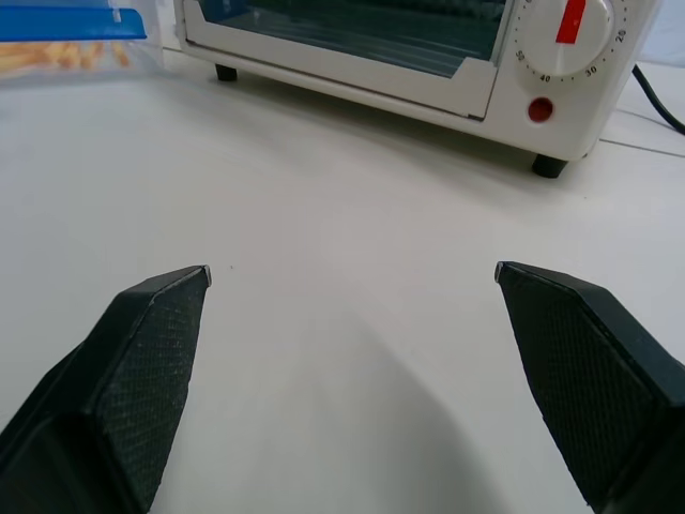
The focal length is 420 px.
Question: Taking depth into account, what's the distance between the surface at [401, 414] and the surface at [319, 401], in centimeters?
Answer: roughly 2.4 cm

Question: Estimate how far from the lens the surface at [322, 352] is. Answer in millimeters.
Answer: That's 138 mm.

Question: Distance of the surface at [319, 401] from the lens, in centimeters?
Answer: About 12.4 cm from the camera.

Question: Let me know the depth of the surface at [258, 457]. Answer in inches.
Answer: 4.3 in, roughly.

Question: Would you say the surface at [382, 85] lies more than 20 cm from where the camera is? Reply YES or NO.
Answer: YES.

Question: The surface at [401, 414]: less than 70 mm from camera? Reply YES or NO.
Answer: NO.

